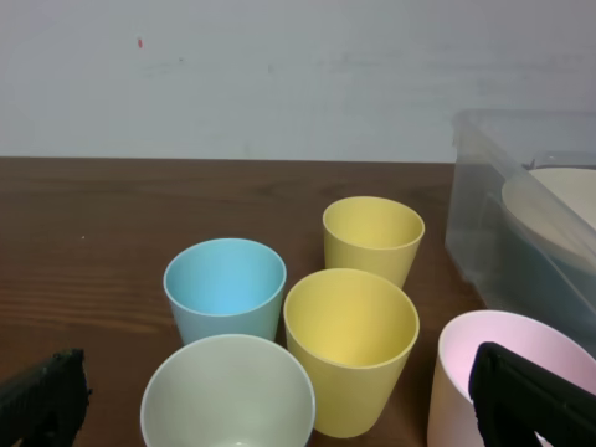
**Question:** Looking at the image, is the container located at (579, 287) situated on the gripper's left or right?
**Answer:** right

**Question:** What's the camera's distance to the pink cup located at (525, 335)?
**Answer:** approx. 22.2 cm

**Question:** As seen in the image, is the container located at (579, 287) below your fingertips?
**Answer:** no

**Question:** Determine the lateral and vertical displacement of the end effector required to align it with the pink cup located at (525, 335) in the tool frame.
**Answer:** right 14.2 cm, down 8.1 cm

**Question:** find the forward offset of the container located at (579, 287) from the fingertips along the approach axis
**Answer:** approx. 10.9 cm

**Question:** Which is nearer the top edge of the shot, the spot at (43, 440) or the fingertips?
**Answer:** the fingertips

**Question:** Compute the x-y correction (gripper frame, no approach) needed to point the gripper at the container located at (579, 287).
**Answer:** right 16.8 cm, down 5.4 cm

